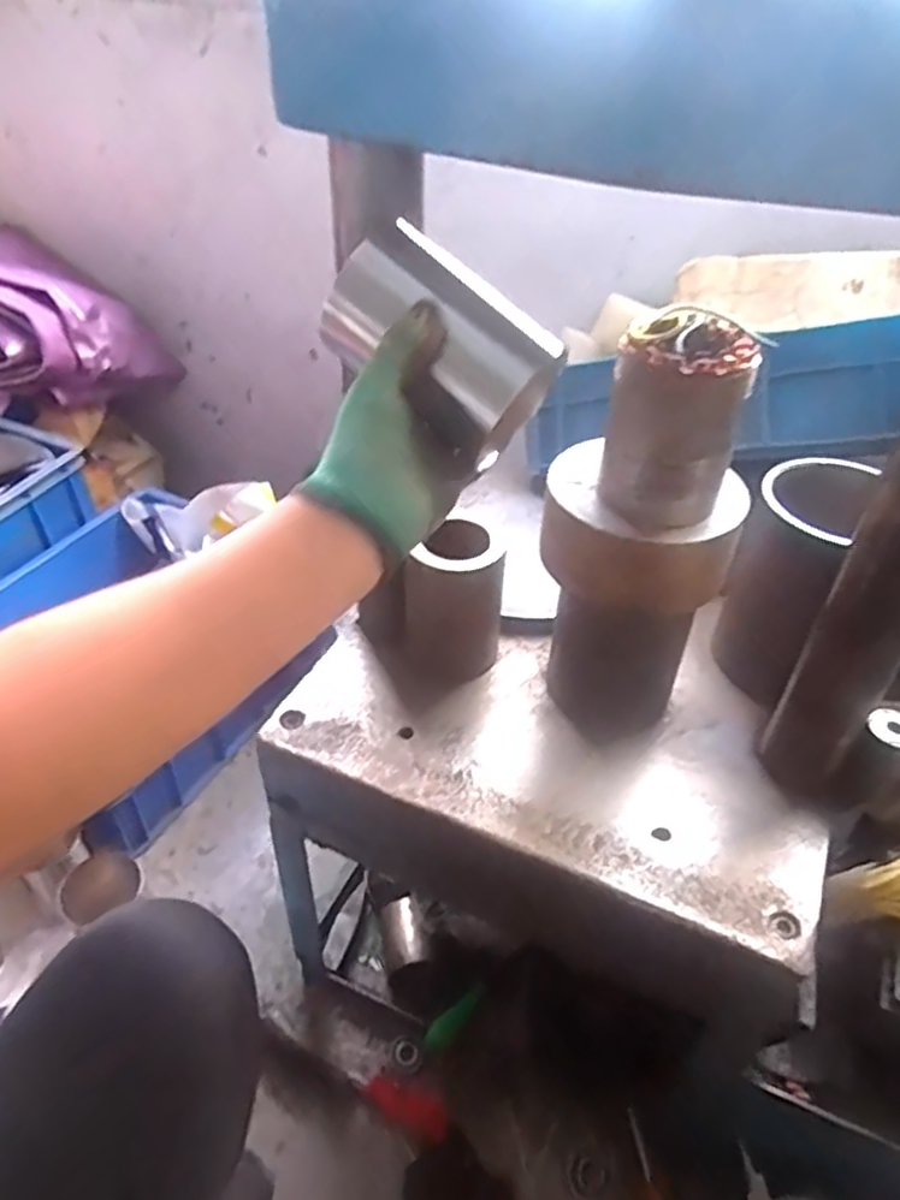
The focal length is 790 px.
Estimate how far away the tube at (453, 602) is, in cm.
71.1
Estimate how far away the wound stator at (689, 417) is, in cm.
54.0
